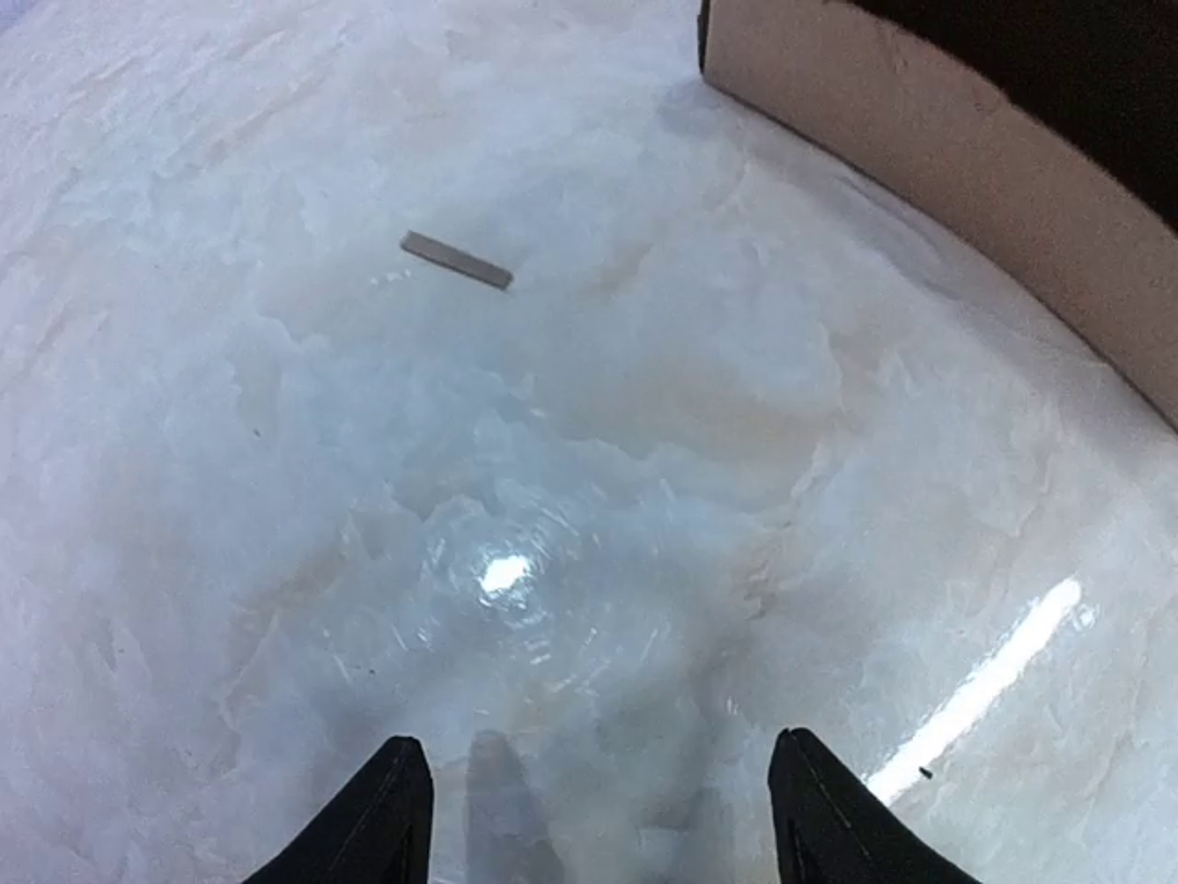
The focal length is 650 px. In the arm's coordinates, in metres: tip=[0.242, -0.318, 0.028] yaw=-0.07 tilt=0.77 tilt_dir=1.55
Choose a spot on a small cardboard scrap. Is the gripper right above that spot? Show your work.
Small cardboard scrap: at (415, 244)
Where the gripper would land: (605, 743)
Error right in the image ≈ -0.043 m
Error up in the image ≈ 0.113 m
Image right, in the arm's axes = (cos(yaw), sin(yaw)) = (cos(-0.07), sin(-0.07)) = (0.998, -0.070)
Image up, in the arm's axes = (-sin(yaw), cos(yaw)) = (0.070, 0.998)
Move = error right × image right + error up × image up = -0.043 × (0.998, -0.070) + 0.113 × (0.070, 0.998) = (-0.035, 0.116) m
Goal = tip + move = (0.242, -0.318) + (-0.035, 0.116) = (0.207, -0.202) m
Length of the move = √((-0.035)² + 0.116²) = 0.121 m
Lined up (within 0.02 m)? 0.121 ≥ 0.02, so no
